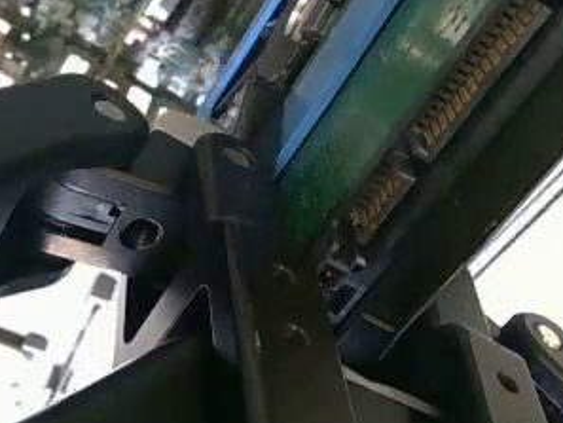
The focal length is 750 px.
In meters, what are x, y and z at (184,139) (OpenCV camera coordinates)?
(-0.016, -0.012, 0.125)

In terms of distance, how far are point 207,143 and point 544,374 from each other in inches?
2.50

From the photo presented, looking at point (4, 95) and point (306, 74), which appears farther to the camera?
point (306, 74)

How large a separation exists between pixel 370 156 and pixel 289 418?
46mm

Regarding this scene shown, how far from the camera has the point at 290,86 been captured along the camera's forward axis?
0.465 feet

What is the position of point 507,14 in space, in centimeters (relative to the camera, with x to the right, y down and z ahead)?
(2.9, -2.5, 9.5)

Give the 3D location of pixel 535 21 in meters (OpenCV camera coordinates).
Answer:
(0.032, -0.024, 0.094)

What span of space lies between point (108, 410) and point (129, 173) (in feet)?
0.141

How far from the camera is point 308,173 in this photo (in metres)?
0.121

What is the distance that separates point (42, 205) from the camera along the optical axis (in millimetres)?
107

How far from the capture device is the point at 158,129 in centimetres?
12.3

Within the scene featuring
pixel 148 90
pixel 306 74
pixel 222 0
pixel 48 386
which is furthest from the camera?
pixel 48 386

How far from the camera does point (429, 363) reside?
4.39 inches

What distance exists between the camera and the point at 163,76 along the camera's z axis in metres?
0.473

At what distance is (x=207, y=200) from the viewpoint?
0.341 feet

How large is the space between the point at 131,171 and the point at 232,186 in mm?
15

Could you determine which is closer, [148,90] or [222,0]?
[222,0]

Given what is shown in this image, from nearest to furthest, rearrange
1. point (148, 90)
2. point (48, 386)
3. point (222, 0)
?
point (222, 0), point (148, 90), point (48, 386)

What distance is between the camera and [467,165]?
0.103m

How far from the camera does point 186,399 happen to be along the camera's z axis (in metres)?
0.082
